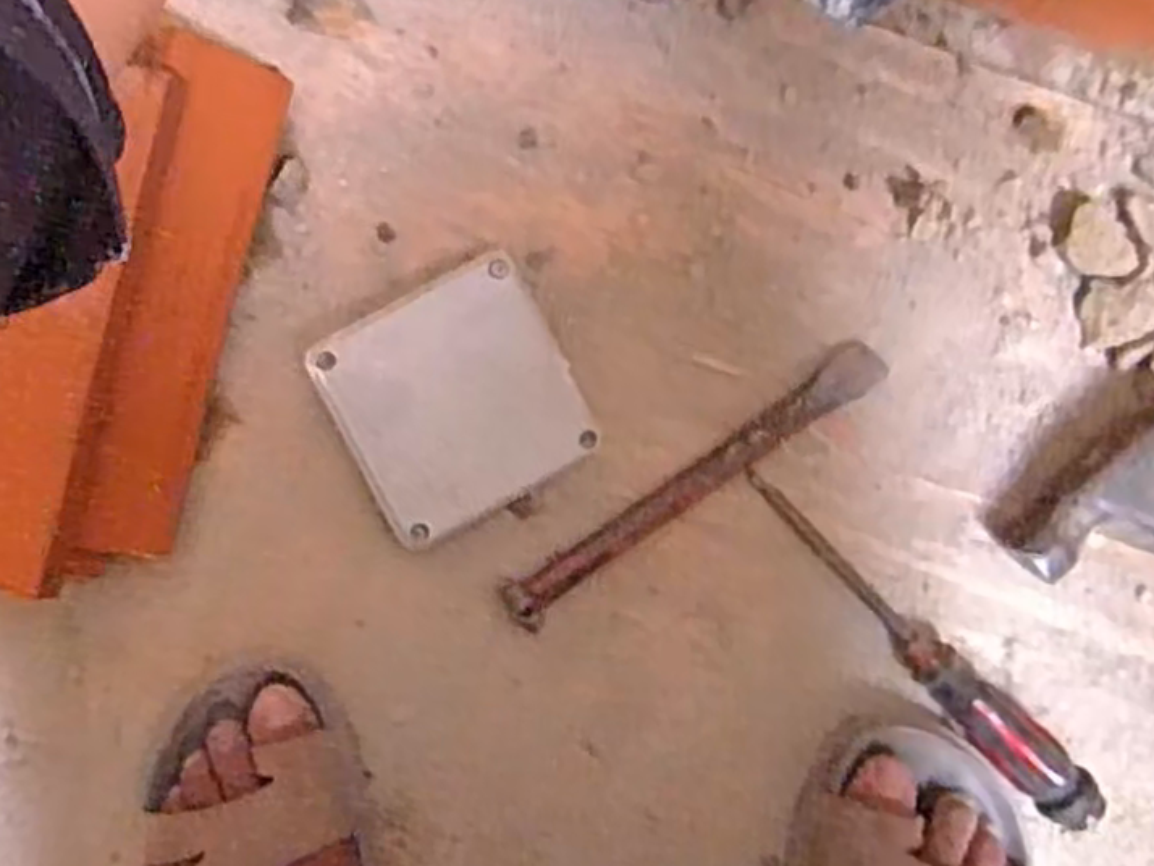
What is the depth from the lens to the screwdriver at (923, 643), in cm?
50.7
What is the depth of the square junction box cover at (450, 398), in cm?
50.2
